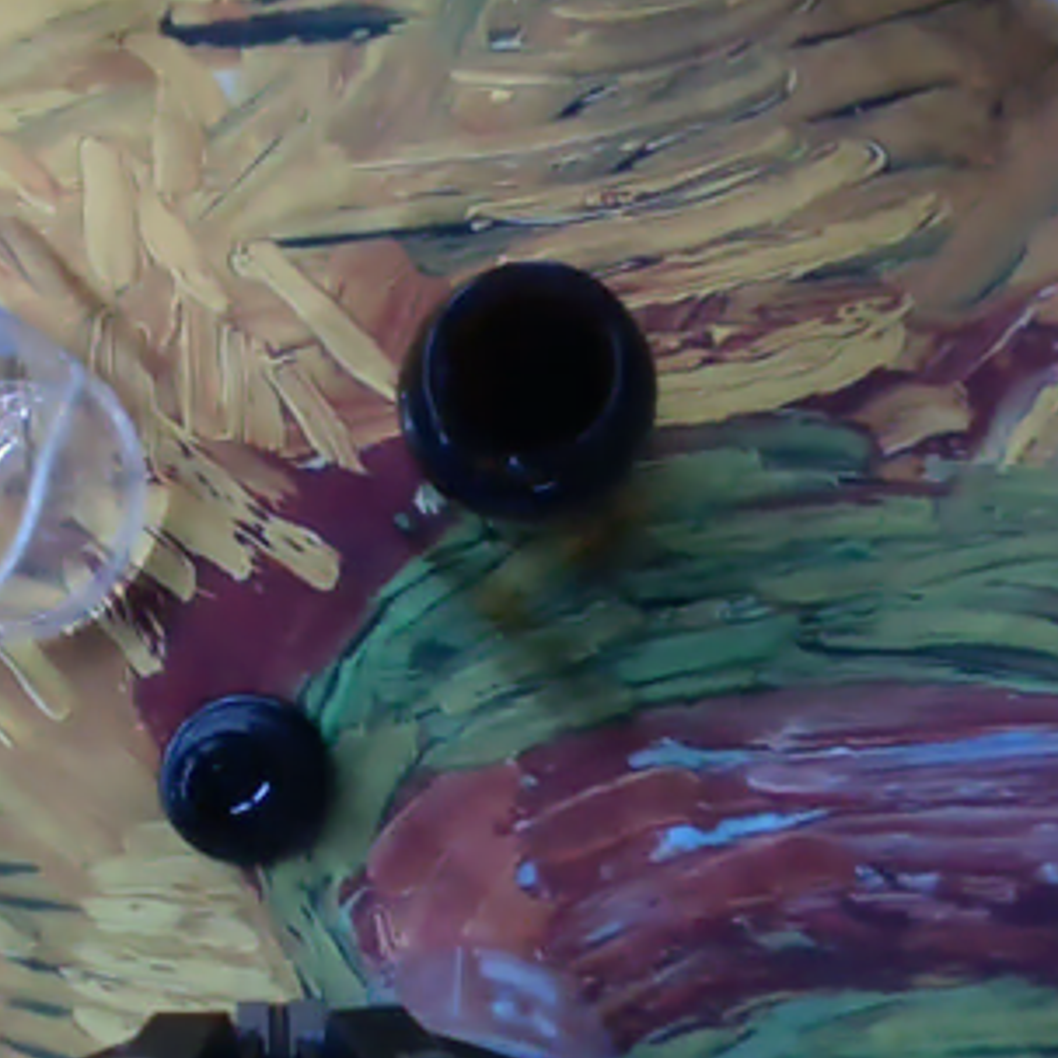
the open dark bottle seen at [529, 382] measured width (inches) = 1.9
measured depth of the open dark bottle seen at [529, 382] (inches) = 12.1
